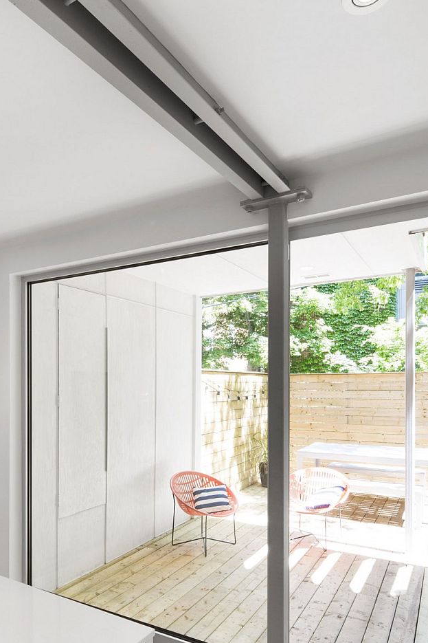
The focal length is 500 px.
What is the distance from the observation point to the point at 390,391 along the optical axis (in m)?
2.85

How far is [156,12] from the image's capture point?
4.22 ft

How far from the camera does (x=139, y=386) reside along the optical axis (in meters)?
2.88

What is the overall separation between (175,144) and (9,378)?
2.13 metres

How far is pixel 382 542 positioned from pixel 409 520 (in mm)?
227

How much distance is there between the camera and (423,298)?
115 inches

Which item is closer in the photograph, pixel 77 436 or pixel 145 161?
pixel 145 161

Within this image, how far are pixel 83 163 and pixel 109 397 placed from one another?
4.62 feet

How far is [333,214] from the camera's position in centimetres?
231

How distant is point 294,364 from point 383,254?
757 millimetres

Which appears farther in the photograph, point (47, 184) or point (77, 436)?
point (77, 436)

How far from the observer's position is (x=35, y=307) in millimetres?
3444

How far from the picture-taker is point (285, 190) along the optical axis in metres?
2.26

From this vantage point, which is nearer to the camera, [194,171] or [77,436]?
[194,171]

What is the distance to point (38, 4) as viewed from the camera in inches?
45.2

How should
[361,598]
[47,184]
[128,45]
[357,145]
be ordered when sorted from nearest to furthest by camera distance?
[128,45] < [357,145] < [47,184] < [361,598]

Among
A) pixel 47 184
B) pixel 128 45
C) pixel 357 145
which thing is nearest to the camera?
pixel 128 45

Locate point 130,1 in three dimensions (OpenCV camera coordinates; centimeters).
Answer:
(-20, -76, 124)

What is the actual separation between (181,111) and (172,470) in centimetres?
178

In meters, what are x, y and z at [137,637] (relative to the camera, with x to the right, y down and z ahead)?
(-0.20, 0.83, 1.25)

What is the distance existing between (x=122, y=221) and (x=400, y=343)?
1732 millimetres

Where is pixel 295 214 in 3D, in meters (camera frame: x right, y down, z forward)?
(0.37, -0.49, 2.33)

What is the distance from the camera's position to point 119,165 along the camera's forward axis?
7.32 feet
